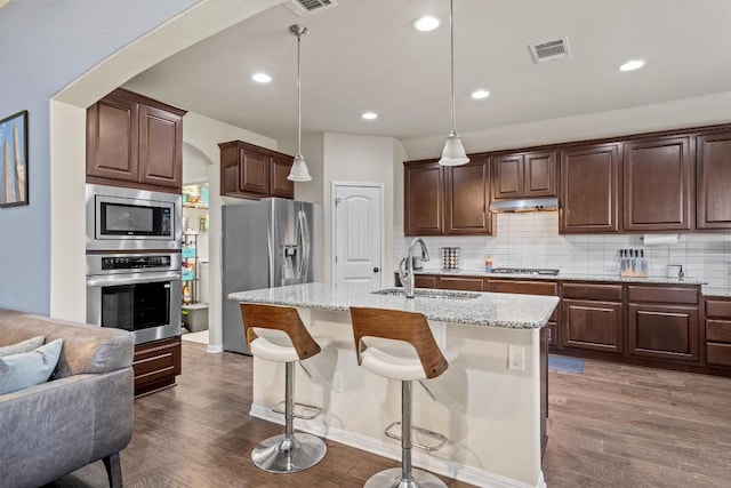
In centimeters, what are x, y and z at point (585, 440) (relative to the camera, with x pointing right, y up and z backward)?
(142, -127, -250)

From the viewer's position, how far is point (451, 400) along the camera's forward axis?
2.14m

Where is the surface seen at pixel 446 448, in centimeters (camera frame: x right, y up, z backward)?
(45, -113, -215)

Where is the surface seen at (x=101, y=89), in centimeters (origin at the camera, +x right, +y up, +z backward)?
(-170, 99, -249)

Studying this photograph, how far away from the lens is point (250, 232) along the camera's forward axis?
14.5ft

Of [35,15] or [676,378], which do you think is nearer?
[35,15]

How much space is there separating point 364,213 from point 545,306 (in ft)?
10.8

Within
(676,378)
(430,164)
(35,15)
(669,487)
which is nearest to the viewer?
(669,487)

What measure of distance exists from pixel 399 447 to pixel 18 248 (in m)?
2.94

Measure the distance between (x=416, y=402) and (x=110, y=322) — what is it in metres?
2.34

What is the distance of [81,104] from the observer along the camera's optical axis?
8.55 ft

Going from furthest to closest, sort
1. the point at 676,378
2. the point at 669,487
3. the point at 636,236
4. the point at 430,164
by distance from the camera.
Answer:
the point at 430,164, the point at 636,236, the point at 676,378, the point at 669,487

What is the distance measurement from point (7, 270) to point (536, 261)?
523 cm

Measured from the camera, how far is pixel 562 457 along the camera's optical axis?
7.57ft

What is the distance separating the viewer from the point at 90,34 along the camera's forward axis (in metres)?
2.30

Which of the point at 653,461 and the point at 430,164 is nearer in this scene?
the point at 653,461

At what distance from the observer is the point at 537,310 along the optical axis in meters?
2.06

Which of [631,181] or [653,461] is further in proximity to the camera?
[631,181]

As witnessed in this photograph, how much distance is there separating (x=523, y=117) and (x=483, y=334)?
11.3 feet

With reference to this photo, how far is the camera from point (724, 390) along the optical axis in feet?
11.0

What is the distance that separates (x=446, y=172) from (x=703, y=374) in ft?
11.3

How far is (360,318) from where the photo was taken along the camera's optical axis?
184 cm

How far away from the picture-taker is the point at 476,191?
500cm
